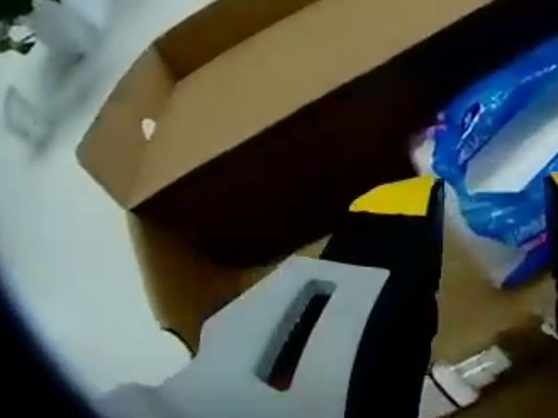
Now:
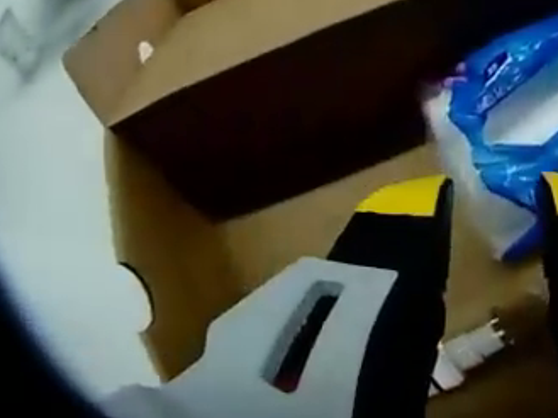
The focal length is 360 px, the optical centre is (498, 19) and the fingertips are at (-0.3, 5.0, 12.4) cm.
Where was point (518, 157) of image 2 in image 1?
[499, 202]
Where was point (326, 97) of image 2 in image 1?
[319, 157]
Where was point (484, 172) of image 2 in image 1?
[469, 218]
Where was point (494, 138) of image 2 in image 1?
[475, 186]
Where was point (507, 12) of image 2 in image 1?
[483, 53]
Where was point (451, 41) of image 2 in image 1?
[432, 88]
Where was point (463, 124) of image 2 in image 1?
[446, 176]
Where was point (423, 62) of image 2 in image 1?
[406, 112]
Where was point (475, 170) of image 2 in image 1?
[461, 216]
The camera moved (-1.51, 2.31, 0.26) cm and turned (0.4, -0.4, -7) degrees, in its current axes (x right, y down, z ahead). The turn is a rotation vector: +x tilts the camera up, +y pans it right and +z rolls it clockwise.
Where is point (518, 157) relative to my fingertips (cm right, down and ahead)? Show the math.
Match in image 1: (499, 202)
Lens distortion: too large to triangulate
Depth: about 13.4 cm
Right of the camera: about 0.8 cm
Down from the camera: about 5.4 cm
From the fingertips = (right, down, depth) - fingertips = (0.8, 5.4, 13.4) - (-0.3, 5.0, 12.4) = (1.1, 0.4, 1.0) cm
Between the fingers? maybe
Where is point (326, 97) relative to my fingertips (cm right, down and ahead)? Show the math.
Match in image 1: (319, 157)
Lens distortion: too large to triangulate
Depth: about 14.4 cm
Right of the camera: about -7.6 cm
Down from the camera: about 3.5 cm
From the fingertips = (right, down, depth) - fingertips = (-7.6, 3.5, 14.4) - (-0.3, 5.0, 12.4) = (-7.3, -1.5, 2.0) cm
Between the fingers? no
